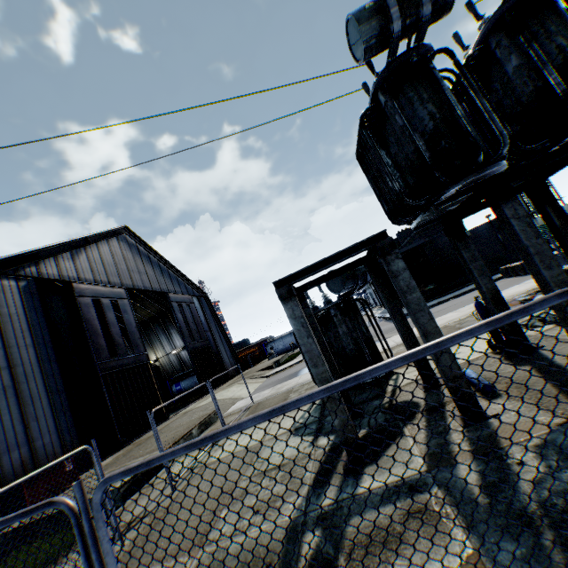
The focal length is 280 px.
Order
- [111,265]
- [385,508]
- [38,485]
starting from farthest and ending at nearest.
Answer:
[111,265] > [38,485] > [385,508]

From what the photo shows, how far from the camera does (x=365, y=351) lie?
29.5ft

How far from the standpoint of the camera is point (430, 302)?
85.7ft

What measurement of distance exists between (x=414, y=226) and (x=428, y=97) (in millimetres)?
2871

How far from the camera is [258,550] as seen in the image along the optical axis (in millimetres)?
4000

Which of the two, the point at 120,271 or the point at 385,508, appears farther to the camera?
the point at 120,271

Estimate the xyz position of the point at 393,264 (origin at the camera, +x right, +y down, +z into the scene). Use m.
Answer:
(2.06, -0.36, 5.34)

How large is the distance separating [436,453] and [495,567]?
1.96 m

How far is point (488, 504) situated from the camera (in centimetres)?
314

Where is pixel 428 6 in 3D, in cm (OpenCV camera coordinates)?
(251, -483, 494)

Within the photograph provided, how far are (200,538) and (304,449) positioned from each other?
264 centimetres

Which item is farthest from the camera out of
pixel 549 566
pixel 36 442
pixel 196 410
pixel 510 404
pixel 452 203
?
pixel 196 410

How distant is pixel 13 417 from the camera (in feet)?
40.0

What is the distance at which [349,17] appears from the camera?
5242mm

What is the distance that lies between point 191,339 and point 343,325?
22506 mm

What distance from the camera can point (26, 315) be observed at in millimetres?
14523

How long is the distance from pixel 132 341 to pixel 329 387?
22119mm

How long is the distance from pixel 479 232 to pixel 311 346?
104 ft

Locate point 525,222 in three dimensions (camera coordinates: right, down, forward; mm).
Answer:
(4254, -1085, 4996)

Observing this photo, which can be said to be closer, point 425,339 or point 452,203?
point 425,339

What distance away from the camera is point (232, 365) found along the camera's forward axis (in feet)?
115

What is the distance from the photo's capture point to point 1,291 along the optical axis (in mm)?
13922

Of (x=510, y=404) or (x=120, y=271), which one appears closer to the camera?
(x=510, y=404)
